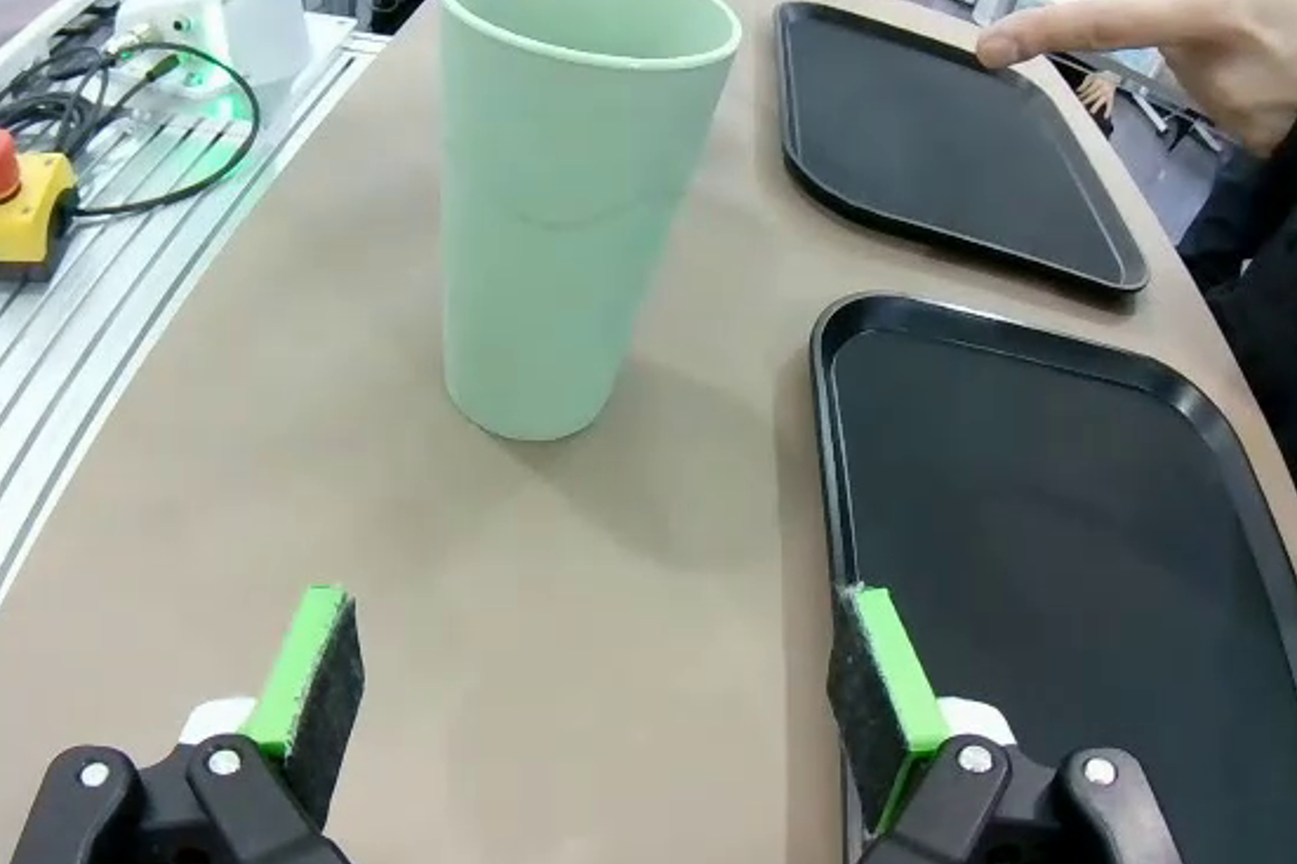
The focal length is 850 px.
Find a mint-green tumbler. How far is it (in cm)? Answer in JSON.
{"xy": [584, 60], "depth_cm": 19.8}
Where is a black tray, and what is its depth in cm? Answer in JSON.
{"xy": [1055, 507], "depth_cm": 32.7}
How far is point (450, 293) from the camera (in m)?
0.281
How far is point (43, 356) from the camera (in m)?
0.469
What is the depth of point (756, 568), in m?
0.289
